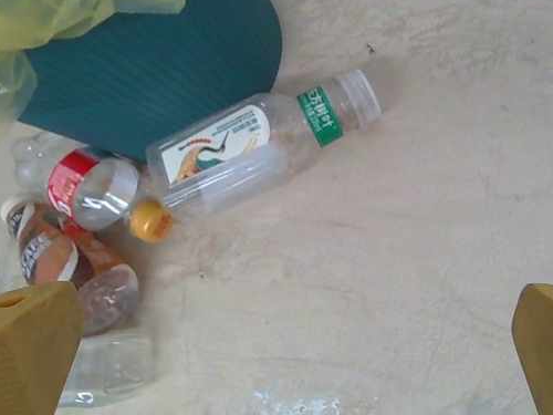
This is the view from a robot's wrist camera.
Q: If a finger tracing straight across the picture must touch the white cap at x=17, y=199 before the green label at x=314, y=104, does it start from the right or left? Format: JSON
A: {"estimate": "left"}
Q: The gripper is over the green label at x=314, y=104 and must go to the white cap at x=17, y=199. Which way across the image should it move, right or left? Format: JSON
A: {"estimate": "left"}
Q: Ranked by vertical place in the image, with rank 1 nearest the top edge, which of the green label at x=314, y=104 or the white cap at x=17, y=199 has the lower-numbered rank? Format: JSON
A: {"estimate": "the green label"}
